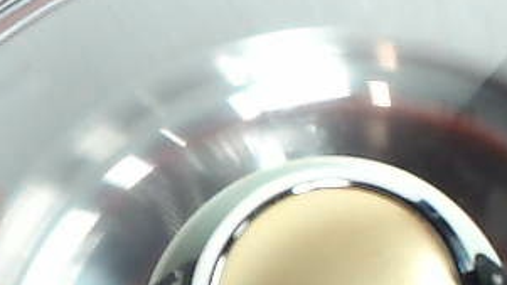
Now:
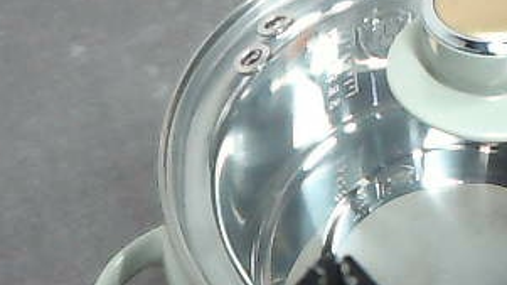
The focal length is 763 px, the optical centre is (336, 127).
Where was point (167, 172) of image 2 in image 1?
out of view
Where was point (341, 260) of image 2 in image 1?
on the gripper
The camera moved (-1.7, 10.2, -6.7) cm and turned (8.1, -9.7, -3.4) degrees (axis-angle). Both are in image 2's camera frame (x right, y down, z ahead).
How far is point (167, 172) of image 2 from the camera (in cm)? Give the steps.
Match in image 1: out of view, so can't triangulate
Depth by eye ≈ 28.4 cm
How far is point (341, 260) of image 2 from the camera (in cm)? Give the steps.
Match in image 1: it moves with the camera, so can't triangulate
Depth by eye ≈ 12.8 cm
